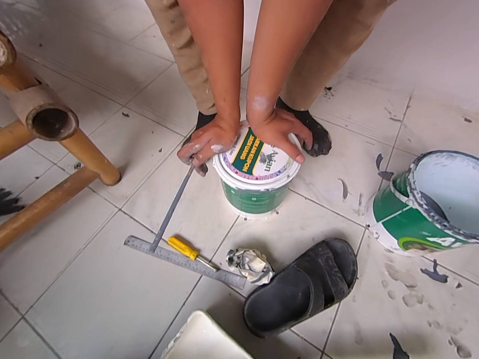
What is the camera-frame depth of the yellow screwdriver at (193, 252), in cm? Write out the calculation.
Edges: (168, 237), (218, 270)
Real size across the view ≈ 15.0 cm
Apparent size = sqrt((218 - 168)^2 + (270 - 237)^2) = 60 px
Focal length ≈ 210 px
Depth = focal length * real size / apparent size = 210 * 15.0 / 60 = 52.5 cm
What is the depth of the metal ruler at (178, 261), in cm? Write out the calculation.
Edges: (125, 239), (244, 284)
Real size across the view ≈ 32.0 cm
Apparent size = sqrt((244 - 125)^2 + (284 - 239)^2) = 127 px
Depth = focal length * real size / apparent size = 210 * 32.0 / 127 = 52.9 cm
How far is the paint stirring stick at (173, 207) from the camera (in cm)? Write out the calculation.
Edges: (193, 165), (151, 252)
Real size across the view ≈ 19.9 cm
Apparent size = sqrt((193 - 151)^2 + (252 - 165)^2) = 97 px
Depth = focal length * real size / apparent size = 210 * 19.9 / 97 = 43.1 cm
